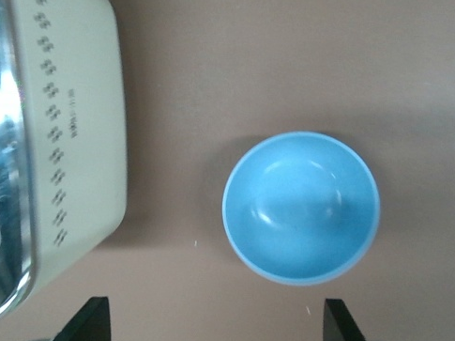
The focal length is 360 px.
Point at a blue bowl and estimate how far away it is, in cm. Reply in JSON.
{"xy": [302, 201], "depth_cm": 35.1}
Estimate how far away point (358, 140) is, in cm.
35.4
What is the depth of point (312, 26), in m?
0.337
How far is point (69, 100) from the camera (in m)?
0.233
